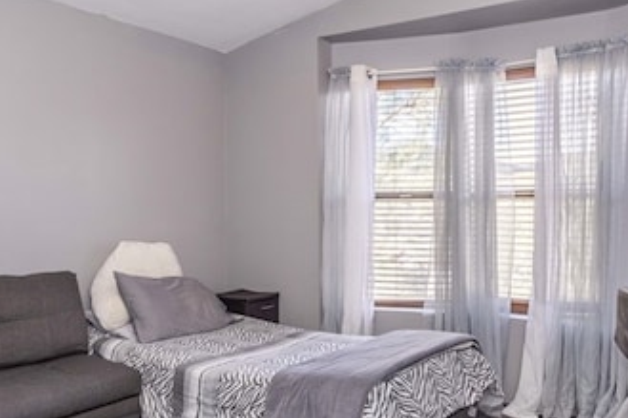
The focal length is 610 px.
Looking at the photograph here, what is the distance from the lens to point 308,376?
2.72 metres

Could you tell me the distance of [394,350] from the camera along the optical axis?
3.05 meters

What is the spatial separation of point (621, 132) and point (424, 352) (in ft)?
6.15

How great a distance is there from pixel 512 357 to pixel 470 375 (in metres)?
1.04

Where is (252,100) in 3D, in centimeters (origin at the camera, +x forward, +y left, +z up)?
(501, 49, 89)

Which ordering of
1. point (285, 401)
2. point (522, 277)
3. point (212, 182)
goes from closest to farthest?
point (285, 401) → point (522, 277) → point (212, 182)

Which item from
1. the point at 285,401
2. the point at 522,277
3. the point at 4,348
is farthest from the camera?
the point at 522,277

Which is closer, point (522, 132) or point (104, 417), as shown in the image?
point (104, 417)

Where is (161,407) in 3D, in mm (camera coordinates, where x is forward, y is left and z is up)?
(3196, 793, -1038)

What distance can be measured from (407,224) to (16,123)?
268cm

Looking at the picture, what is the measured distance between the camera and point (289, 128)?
4.79 metres

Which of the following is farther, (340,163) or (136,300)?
(340,163)

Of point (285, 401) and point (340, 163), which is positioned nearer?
point (285, 401)

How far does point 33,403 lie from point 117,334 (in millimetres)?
941

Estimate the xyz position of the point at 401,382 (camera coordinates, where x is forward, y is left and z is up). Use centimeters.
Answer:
(272, -40, -78)

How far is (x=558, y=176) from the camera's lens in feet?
12.7

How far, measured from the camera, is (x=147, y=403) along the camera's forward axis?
10.7 feet

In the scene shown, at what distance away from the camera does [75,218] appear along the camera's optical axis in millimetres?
4049

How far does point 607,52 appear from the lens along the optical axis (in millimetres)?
3686

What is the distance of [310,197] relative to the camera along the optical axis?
4.68 m

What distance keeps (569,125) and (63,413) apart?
3330 millimetres

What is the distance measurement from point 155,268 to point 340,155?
1571 millimetres

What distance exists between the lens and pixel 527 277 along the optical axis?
160 inches
